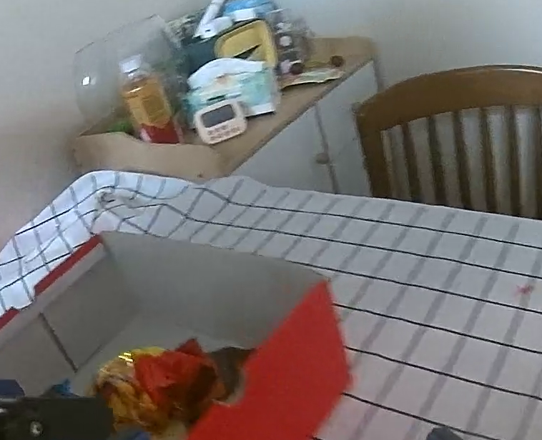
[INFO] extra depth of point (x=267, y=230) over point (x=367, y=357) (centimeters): 21.9
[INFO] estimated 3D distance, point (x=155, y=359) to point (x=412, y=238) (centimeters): 30.6
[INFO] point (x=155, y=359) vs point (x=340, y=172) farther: point (x=340, y=172)
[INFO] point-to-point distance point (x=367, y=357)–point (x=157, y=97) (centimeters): 56.9
